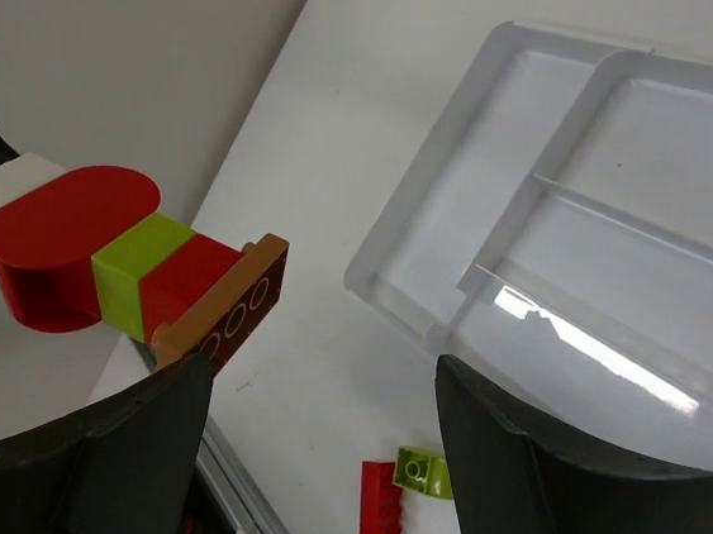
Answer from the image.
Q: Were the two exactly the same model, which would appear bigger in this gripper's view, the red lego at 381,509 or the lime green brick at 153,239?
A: The lime green brick.
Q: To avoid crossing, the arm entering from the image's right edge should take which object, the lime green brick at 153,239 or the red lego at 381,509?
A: The red lego.
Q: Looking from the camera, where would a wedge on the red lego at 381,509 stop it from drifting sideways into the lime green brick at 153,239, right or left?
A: Left.
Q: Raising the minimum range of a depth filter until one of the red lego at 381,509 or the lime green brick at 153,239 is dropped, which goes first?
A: The lime green brick.
